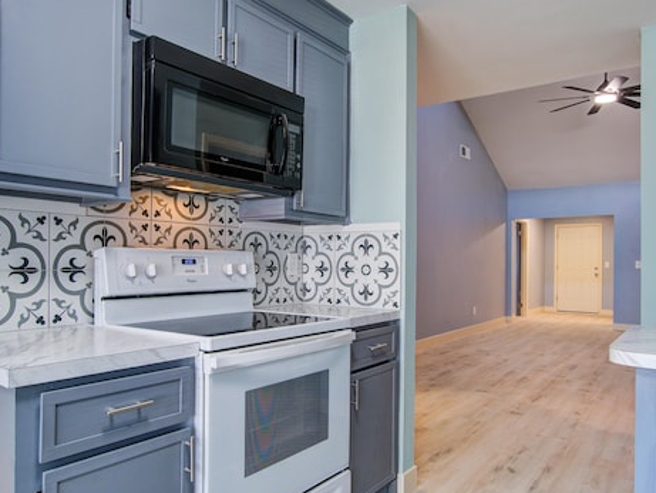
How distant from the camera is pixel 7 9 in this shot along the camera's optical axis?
135cm

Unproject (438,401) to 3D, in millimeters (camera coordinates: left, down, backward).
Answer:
(-896, 1247, -4000)

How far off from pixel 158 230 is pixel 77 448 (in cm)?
101

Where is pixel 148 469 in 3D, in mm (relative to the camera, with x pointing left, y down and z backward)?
(467, 581, -1304)

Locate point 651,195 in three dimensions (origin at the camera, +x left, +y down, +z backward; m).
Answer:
(-1.62, -0.25, -2.49)

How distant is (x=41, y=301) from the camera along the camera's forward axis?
1659mm

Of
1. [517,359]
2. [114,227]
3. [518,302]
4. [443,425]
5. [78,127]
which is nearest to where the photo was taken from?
[78,127]

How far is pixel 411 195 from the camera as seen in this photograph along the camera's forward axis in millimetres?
2474

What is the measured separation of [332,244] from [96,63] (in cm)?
140

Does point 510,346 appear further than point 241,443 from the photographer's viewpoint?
Yes

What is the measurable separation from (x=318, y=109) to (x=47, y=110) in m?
1.23

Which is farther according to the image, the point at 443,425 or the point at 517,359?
the point at 517,359

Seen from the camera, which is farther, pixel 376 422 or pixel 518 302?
pixel 518 302

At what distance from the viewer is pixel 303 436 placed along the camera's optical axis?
1736 millimetres

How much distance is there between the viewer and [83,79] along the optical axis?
4.93 ft

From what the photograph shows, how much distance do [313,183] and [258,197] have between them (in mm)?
266

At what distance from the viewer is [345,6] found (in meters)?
2.45

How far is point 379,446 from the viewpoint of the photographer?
2.20 meters

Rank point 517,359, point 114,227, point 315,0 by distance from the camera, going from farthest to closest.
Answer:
1. point 517,359
2. point 315,0
3. point 114,227

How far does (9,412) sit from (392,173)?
182 cm

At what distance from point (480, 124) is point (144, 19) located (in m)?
7.09

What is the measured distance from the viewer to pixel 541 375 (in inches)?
195

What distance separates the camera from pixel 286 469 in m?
1.65
